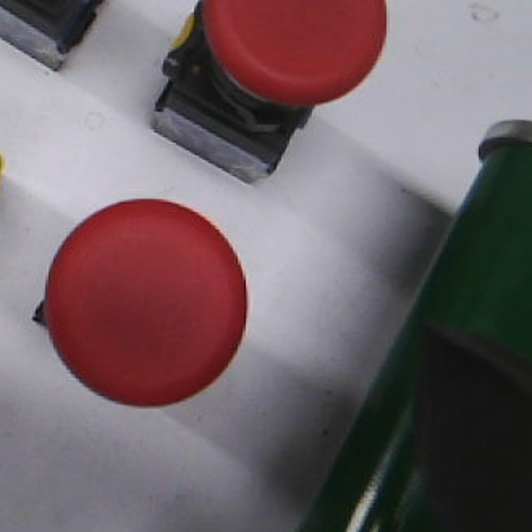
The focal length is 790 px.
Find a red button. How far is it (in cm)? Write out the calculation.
Position in the image: (144, 306)
Opposite edges: (74, 230), (218, 374)
Size in the image = √((218 - 74)² + (374 - 230)²) = 204 px
Actual size ≈ 3.8 cm
Distance from the camera = focal length · actual size / size in the image = 790 · 3.8 / 204 = 14.7 cm
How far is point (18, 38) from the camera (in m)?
0.223
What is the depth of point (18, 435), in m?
0.211
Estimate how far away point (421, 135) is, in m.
0.242
